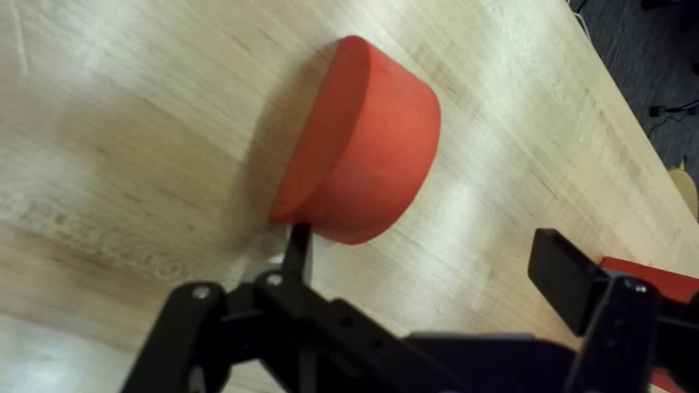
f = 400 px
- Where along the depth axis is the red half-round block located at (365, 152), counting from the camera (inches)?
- Maybe 5 inches.
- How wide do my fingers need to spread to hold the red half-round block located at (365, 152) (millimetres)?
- About 53 millimetres.
